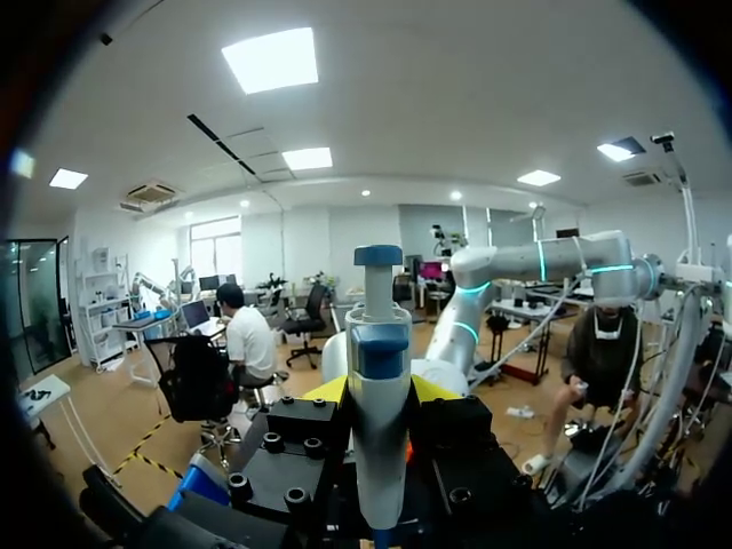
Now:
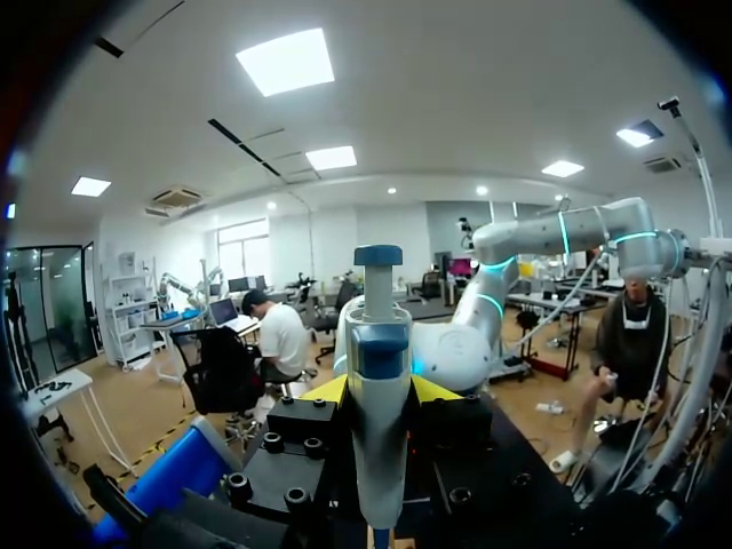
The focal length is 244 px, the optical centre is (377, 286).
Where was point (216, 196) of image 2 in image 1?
[191, 192]
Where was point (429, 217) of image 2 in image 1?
[402, 220]
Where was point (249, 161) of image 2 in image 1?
[225, 159]
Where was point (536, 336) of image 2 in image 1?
[506, 341]
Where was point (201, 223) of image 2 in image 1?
[175, 219]
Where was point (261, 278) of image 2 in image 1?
[232, 277]
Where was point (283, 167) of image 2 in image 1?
[258, 166]
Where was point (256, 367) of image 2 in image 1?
[230, 372]
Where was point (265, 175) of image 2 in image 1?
[241, 173]
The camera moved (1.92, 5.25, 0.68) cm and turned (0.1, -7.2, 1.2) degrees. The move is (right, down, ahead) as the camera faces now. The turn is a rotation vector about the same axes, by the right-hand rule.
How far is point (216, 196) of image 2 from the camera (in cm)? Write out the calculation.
Same point in image 1: (191, 192)
Lens distortion: too large to triangulate
Estimated depth ~ 330.8 cm
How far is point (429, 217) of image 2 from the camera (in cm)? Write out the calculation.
Same point in image 1: (402, 220)
Lens distortion: small
Corrected for the turn = (402, 220) rotated by (-0.1, 7.2, -1.2) degrees = (432, 218)
Parallax in x = 432 - 429 = 3 px, too small to triangulate
Estimated depth ~ 528.8 cm
